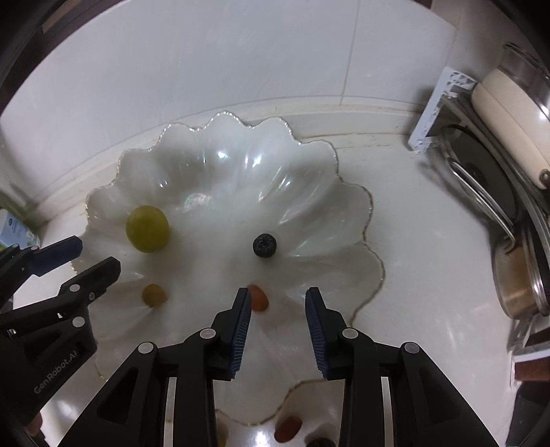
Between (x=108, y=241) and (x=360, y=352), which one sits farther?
(x=108, y=241)

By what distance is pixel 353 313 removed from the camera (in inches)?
5.03

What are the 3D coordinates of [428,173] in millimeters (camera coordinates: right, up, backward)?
(240, 100, -265)

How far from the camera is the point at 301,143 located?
0.192m

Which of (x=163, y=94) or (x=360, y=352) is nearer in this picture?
(x=360, y=352)

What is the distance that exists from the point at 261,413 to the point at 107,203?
24.2 cm

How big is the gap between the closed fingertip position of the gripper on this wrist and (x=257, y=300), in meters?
0.049

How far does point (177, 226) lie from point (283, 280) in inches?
5.05

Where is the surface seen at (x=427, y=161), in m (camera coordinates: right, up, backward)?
(0.254, 0.129, -0.278)

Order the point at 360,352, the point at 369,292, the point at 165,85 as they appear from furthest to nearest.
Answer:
the point at 165,85 > the point at 369,292 > the point at 360,352

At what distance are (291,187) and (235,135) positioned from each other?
8.6 centimetres

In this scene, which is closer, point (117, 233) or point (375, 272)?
point (375, 272)

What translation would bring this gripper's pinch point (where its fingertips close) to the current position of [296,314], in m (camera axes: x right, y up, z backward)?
(0.014, -0.028, -0.039)

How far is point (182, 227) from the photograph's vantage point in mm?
213

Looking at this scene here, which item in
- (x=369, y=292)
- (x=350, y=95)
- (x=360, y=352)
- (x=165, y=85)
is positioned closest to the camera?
(x=360, y=352)

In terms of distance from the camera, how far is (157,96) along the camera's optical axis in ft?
0.585

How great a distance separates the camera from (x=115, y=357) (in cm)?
13.9

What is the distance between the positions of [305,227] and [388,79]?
25.9 cm

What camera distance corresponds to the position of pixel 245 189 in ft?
0.742

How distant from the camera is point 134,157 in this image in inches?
7.37

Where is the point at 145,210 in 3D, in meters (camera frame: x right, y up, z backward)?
(-0.128, 0.025, -0.175)

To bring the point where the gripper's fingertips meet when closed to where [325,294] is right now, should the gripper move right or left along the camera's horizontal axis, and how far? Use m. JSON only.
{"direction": "right", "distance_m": 0.035}

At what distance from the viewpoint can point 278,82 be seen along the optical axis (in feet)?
0.685

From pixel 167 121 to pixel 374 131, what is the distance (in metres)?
0.310

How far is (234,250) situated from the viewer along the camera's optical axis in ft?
0.663

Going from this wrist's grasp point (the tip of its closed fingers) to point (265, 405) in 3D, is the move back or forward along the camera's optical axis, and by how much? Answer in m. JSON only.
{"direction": "back", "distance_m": 0.029}

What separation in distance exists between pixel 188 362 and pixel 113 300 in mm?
165
